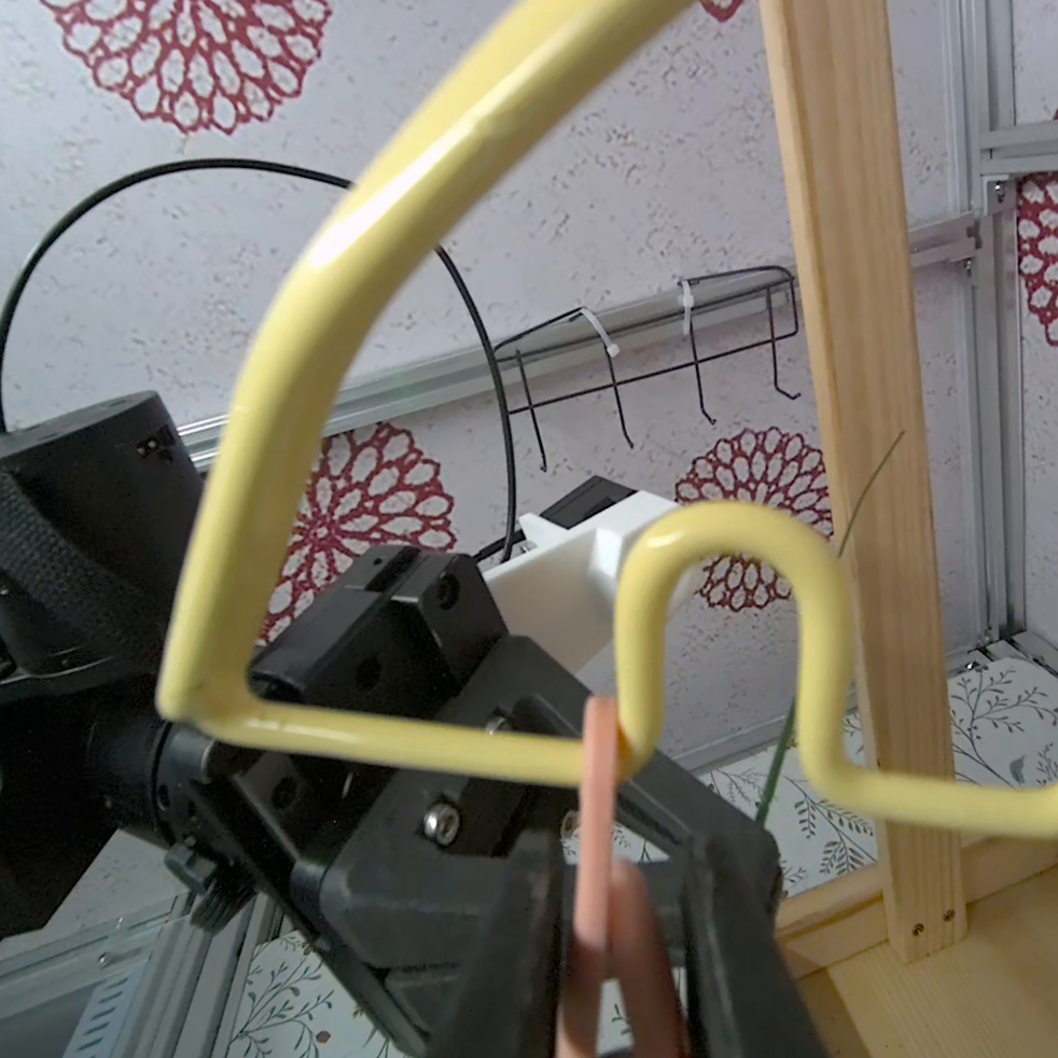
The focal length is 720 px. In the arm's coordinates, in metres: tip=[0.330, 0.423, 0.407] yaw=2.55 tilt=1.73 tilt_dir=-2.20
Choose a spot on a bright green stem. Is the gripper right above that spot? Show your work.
Bright green stem: at (886, 456)
Where the gripper would land: (627, 879)
Gap right in the picture ~ 0.117 m
Gap up in the picture ~ 0.257 m
Picture right, in the arm's axes = (cos(yaw), sin(yaw)) = (cos(2.55), sin(2.55)) = (-0.830, 0.558)
Picture up, in the arm's axes = (-sin(yaw), cos(yaw)) = (-0.558, -0.830)
Move = gap right * picture right + gap up * picture up = 0.117 * (-0.830, 0.558) + 0.257 * (-0.558, -0.830) = (-0.241, -0.148) m
Goal = tip + move = (0.330, 0.423) + (-0.241, -0.148) = (0.089, 0.275) m
Length of the move = sqrt((-0.241)**2 + (-0.148)**2) = 0.283 m
Lined up (within 0.02 m)? 0.283 >= 0.02, so no
